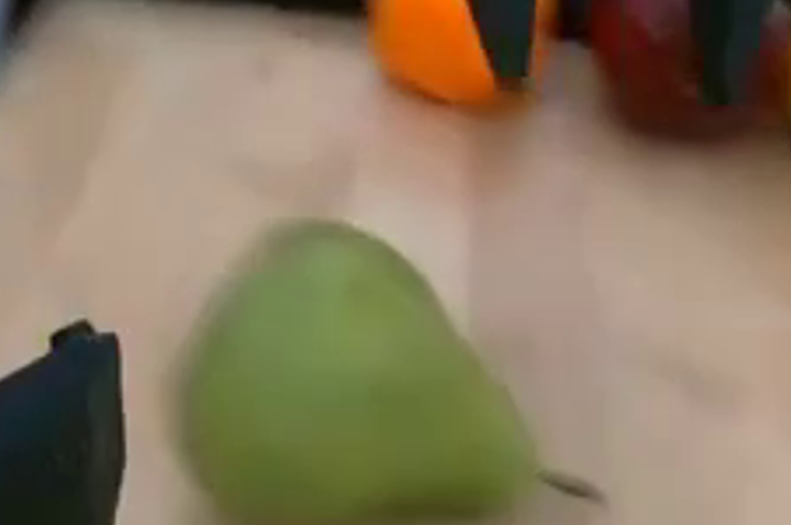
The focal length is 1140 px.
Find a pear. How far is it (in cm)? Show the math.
Position in the image: (337, 407)
Endpoints: (210, 503), (451, 323)
Apparent size = √((451 − 210)² + (503 − 323)²) = 301 px
True size ≈ 7.5 cm
Depth = focal length × true size / apparent size = 1140 × 7.5 / 301 = 28.4 cm
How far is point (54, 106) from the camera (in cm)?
45.1
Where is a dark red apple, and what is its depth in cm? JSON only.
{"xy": [652, 36], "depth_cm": 44.4}
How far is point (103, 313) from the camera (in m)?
0.356
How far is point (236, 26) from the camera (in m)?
0.519
